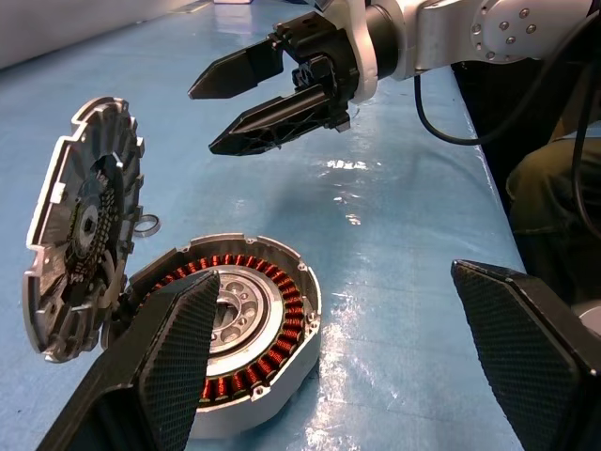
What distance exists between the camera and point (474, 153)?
311 mm

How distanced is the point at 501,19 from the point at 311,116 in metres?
0.129

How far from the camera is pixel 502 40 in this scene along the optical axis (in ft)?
0.748

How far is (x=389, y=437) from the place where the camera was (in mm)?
142

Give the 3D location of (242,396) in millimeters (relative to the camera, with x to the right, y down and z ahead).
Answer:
(-20, 59, 127)

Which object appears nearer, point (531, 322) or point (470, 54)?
point (531, 322)

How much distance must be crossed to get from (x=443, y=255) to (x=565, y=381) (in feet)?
0.530

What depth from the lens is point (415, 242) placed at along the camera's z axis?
22.6 centimetres

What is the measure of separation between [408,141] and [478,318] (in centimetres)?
25.8

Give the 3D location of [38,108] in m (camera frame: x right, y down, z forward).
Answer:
(-0.272, -0.122, 0.381)

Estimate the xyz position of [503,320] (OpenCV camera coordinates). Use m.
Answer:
(0.044, 0.021, 0.081)

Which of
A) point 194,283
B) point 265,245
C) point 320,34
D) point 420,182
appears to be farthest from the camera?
point 420,182

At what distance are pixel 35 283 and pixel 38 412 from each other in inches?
4.00

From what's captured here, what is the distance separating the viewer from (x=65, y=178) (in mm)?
91

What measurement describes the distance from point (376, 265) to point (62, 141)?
0.165 m

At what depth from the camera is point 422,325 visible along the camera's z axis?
18.0 centimetres

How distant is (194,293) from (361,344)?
0.108 meters

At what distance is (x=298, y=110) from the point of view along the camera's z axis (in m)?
0.212

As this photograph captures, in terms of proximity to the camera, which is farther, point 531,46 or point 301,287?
point 531,46

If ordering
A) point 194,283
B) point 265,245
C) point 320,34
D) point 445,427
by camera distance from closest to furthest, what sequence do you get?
point 194,283 → point 445,427 → point 265,245 → point 320,34

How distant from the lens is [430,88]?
0.420 metres

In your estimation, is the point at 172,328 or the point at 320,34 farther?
the point at 320,34

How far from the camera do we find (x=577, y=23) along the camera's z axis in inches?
8.57
